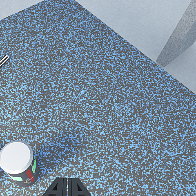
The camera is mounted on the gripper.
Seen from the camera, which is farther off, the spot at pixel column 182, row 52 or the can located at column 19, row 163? It's the spot at pixel column 182, row 52.
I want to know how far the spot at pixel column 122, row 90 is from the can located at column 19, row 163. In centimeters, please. approx 34.5 cm
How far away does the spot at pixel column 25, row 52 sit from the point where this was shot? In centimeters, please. 60.1 cm or so.
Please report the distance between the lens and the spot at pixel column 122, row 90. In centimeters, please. It's 58.3 cm away.
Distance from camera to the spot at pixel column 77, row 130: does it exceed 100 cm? no
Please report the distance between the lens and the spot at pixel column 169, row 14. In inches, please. It's about 88.3 in away.
